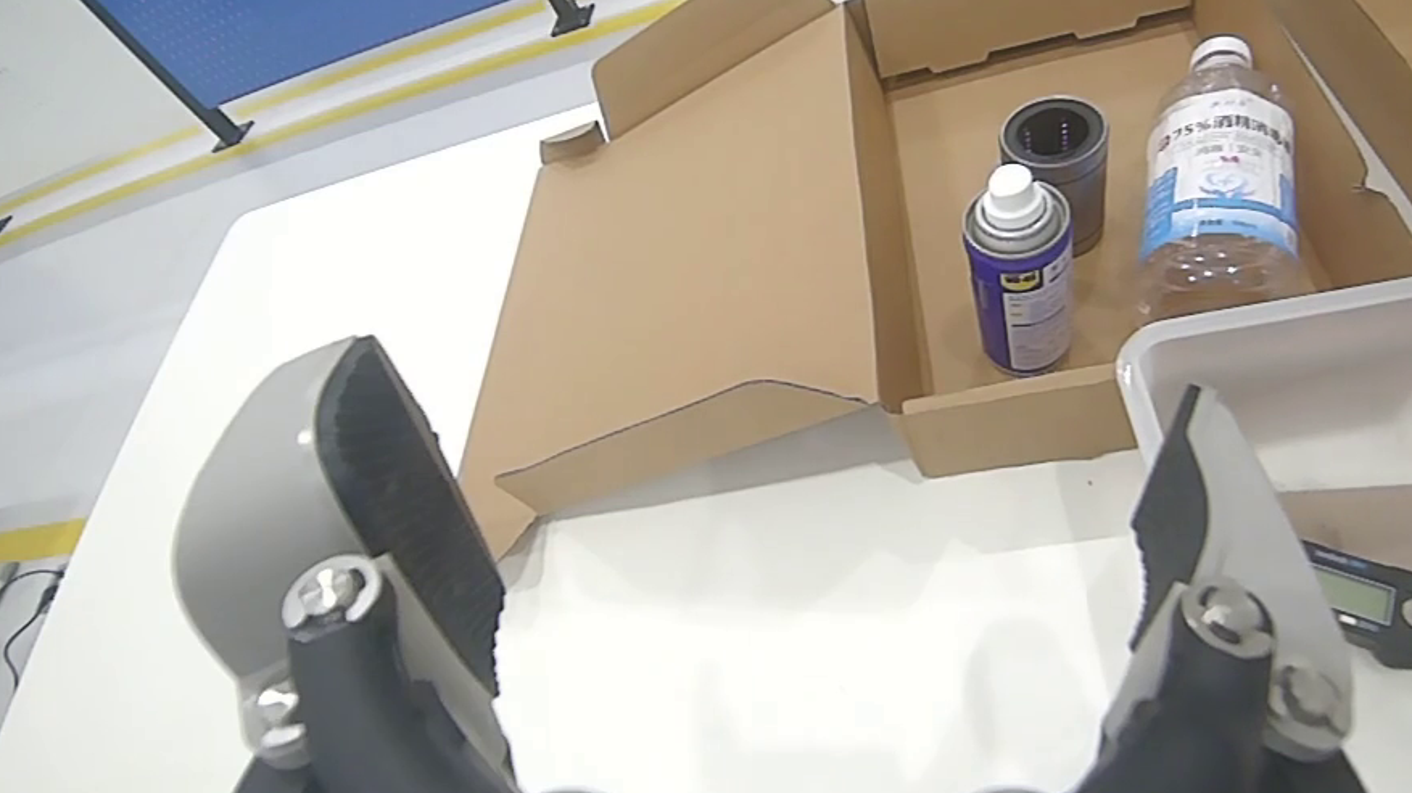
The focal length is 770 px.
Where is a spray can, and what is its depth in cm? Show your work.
Position in the image: (1021, 242)
Edge pixels: (971, 269), (1071, 269)
Apparent span = 1071 - 971 = 100 px
Physical span: about 4.1 cm
Distance = focal length * physical span / apparent span = 770 * 4.1 / 100 = 31.6 cm
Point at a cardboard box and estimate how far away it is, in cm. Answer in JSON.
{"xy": [743, 259], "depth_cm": 41.9}
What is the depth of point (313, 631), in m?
0.081
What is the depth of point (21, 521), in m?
1.962
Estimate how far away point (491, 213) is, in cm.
59.8
